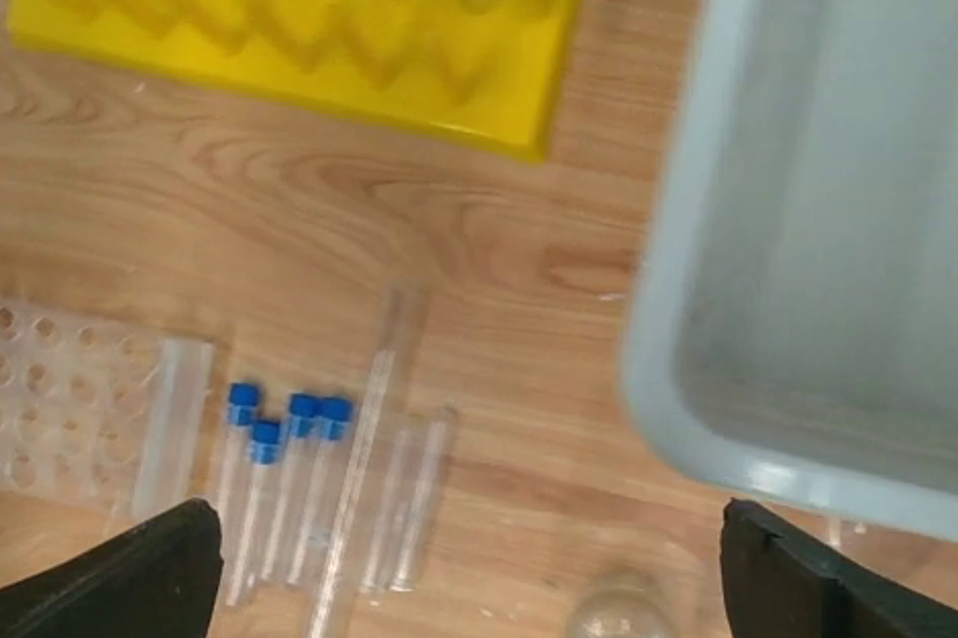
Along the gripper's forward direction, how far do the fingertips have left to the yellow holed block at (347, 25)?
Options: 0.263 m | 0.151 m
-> 0.263 m
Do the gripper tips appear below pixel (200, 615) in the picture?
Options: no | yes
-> no
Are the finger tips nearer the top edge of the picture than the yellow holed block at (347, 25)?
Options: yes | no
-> no
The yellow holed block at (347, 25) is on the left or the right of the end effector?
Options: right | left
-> left
